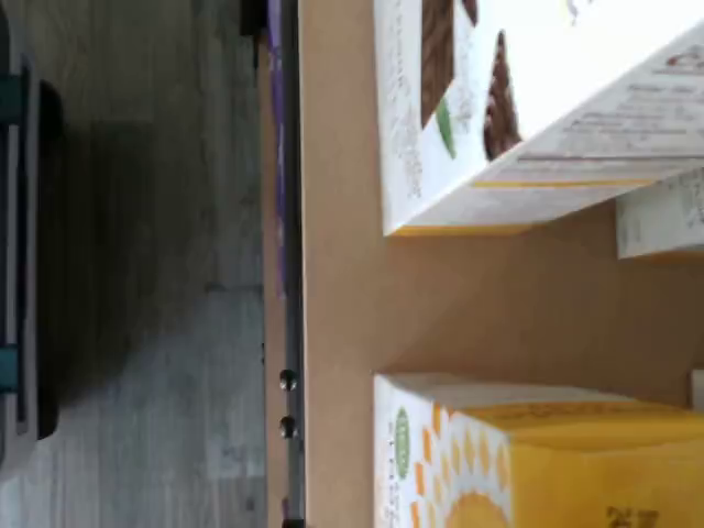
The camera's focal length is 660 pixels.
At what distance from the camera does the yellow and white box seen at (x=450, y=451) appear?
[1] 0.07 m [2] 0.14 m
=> 2
